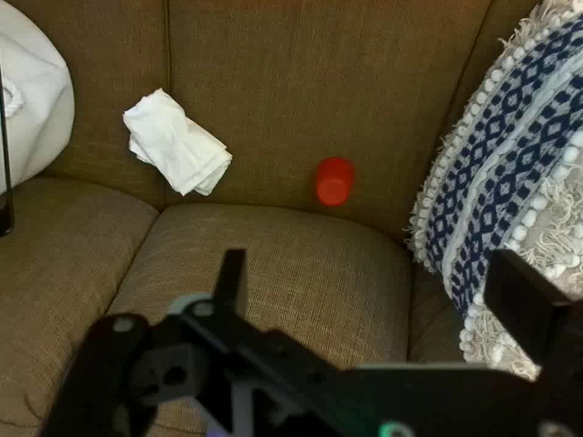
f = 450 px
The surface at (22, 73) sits seventy-five centimetres from the camera.
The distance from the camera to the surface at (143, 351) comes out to ten centimetres.
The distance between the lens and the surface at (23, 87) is seventy-four centimetres.
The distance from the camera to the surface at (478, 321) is fifty-six centimetres.
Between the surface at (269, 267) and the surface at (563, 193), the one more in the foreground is the surface at (563, 193).
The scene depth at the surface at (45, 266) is seventy-eight centimetres.
